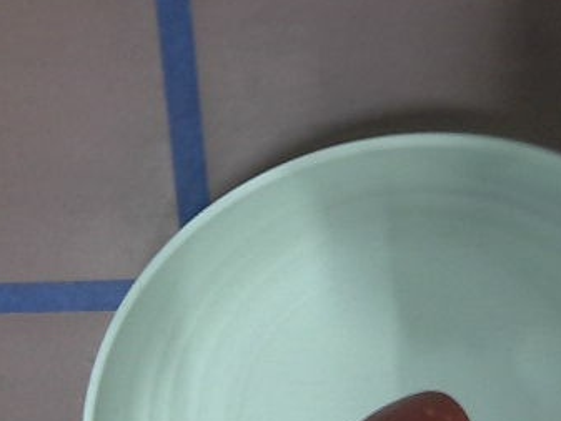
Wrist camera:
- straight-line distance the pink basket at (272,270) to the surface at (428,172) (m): Not in the image
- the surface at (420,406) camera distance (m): 0.160
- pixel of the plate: (523,290)
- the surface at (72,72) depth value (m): 0.238
